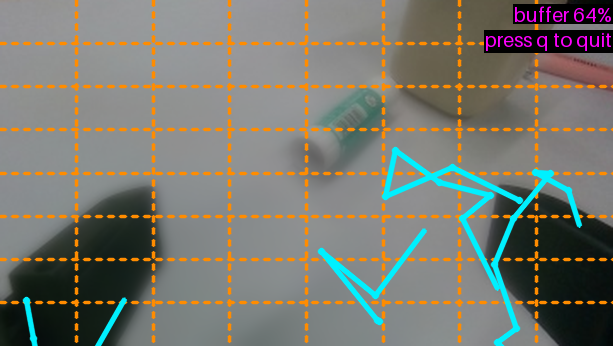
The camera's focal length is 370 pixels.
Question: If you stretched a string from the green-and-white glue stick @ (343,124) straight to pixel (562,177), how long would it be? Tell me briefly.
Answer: About 150mm apart.

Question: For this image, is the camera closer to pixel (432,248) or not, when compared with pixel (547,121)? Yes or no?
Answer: Yes.

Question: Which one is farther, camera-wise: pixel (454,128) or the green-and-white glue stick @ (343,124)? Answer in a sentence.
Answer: It would be pixel (454,128).

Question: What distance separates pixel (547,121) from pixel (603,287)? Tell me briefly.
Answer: Best guess: 271mm.

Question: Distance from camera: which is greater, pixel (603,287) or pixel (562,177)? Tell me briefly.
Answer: Pixel (562,177), I'd say.

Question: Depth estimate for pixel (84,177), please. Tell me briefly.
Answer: About 186mm from the camera.

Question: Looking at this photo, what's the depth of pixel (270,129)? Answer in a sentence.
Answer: It's 236mm away.

